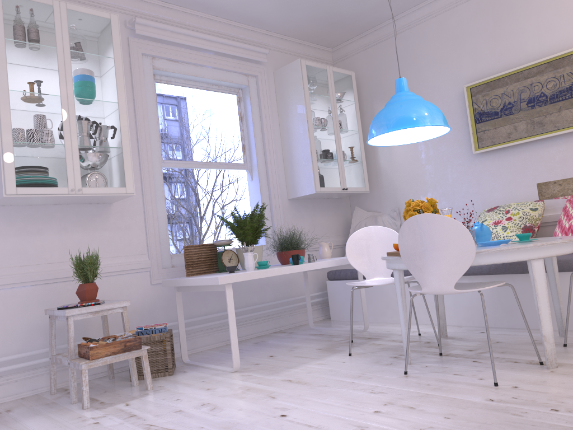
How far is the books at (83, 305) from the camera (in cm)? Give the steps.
Edges: (57, 307), (104, 301)
Actual size ≈ 29.8 cm
Size in the image = √((104 - 57)² + (307 - 301)²) = 47 px
Focal length ≈ 500 px
Depth = focal length × actual size / size in the image = 500 × 29.8 / 47 = 317.0 cm
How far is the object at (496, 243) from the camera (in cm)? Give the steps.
Edges: (476, 244), (511, 241)
Actual size ≈ 20.3 cm
Size in the image = √((511 - 476)² + (244 - 241)²) = 35 px
Depth = focal length × actual size / size in the image = 500 × 20.3 / 35 = 290.0 cm
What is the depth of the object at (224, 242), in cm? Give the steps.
Edges: (213, 243), (233, 241)
Actual size ≈ 16.0 cm
Size in the image = √((233 - 213)² + (243 - 241)²) = 20 px
Depth = focal length × actual size / size in the image = 500 × 16.0 / 20 = 400.0 cm
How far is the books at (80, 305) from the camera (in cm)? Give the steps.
Edges: (56, 308), (104, 300)
Actual size ≈ 30.0 cm
Size in the image = √((104 - 56)² + (308 - 300)²) = 49 px
Depth = focal length × actual size / size in the image = 500 × 30.0 / 49 = 306.1 cm
